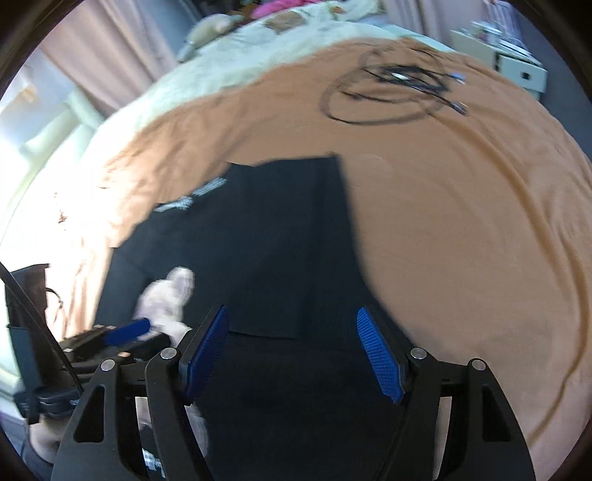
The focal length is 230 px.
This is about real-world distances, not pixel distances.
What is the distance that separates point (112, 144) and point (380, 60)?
37.20 inches

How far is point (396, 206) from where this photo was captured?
0.676 feet

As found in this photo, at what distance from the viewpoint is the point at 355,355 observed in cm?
16.0

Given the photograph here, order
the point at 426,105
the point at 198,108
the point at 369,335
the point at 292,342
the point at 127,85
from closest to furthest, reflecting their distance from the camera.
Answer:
the point at 369,335
the point at 292,342
the point at 426,105
the point at 198,108
the point at 127,85

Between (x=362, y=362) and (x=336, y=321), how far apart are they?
39 millimetres

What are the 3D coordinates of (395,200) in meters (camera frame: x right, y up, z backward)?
(0.098, 0.048, -0.208)

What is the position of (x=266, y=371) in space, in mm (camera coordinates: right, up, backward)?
(-23, -100, -174)

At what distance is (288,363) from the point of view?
17.2 centimetres

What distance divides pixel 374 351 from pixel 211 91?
71.2cm

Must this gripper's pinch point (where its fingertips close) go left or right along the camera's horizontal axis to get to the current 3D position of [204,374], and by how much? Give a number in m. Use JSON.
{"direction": "left", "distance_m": 0.034}

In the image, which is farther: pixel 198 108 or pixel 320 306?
pixel 198 108

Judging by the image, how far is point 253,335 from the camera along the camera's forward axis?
0.637 feet

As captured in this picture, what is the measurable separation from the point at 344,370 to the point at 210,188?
28.8cm

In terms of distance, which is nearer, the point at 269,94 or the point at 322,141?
the point at 322,141

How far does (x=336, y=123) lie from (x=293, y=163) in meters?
0.090

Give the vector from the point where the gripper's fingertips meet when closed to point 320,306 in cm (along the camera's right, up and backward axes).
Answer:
(2.0, -0.9, -5.6)

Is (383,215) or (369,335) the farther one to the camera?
(383,215)

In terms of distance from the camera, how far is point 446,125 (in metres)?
0.222

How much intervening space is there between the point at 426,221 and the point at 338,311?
11.3 centimetres

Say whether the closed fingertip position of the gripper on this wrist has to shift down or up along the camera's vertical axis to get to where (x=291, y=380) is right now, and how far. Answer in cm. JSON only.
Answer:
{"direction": "down", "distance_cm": 6.6}

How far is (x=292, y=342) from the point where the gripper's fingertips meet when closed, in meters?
0.063

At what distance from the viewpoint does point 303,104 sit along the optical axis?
1.110 feet

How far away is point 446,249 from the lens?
0.172m

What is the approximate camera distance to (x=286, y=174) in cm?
27.1

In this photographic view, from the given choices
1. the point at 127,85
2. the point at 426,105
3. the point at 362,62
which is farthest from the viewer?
the point at 127,85

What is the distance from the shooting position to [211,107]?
47.7cm

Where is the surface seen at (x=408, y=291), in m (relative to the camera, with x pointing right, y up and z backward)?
(0.092, -0.034, -0.172)
